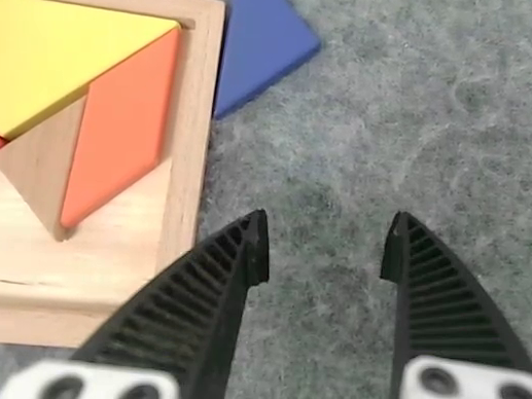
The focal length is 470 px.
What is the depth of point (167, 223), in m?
0.152
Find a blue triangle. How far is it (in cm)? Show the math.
Location: (258, 34)
Edge pixels: (225, 33), (319, 48)
Span in pixels = √((319 - 225)² + (48 - 33)²) = 95 px
Real span ≈ 3.5 cm
Depth = focal length × real span / span in pixels = 470 × 3.5 / 95 = 17.3 cm
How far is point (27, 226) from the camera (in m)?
0.150
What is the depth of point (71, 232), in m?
0.151
